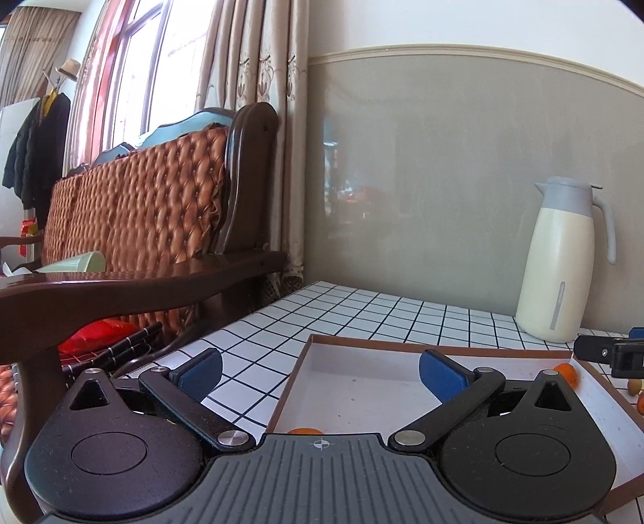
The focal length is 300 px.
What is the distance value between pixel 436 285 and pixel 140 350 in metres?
0.62

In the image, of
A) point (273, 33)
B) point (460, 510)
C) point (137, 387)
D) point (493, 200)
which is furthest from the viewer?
point (273, 33)

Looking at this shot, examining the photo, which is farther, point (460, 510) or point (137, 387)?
point (137, 387)

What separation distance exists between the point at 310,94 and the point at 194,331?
0.60 m

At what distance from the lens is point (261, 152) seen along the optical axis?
1.962 feet

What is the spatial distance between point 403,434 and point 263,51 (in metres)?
0.82

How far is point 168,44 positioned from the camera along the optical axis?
1.00m

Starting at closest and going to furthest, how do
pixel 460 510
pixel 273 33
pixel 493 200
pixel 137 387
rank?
pixel 460 510
pixel 137 387
pixel 493 200
pixel 273 33

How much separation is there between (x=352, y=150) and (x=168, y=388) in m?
0.64

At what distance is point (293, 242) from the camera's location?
68.3cm

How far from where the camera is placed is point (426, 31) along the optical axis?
488 mm

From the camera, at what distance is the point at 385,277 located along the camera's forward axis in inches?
25.53

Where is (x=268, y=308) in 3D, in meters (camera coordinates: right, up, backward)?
(-0.090, -0.051, -0.500)

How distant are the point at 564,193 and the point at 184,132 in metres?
0.85

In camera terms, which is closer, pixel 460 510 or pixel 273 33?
pixel 460 510

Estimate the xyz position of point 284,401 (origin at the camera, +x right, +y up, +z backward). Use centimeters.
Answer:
(-2.8, -9.2, -21.2)

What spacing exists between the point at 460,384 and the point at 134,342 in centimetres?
58.4

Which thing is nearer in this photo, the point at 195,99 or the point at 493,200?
the point at 493,200

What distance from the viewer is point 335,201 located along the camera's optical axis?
0.67 meters

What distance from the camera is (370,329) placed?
441 mm

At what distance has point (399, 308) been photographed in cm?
53.7

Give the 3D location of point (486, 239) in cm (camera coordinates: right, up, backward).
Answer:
(32.7, 7.7, -53.5)

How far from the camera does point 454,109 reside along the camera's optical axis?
50.5cm
